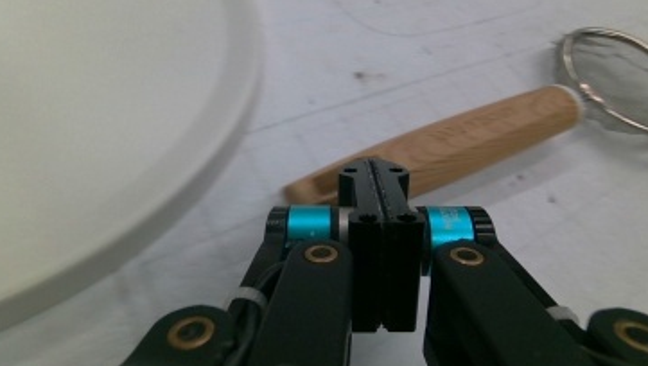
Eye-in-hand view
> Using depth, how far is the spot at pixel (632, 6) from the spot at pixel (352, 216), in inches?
11.8
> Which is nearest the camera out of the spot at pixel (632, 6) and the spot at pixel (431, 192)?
spot at pixel (431, 192)
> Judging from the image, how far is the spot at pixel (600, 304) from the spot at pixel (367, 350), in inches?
3.3
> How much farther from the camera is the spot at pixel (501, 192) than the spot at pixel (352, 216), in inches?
2.7
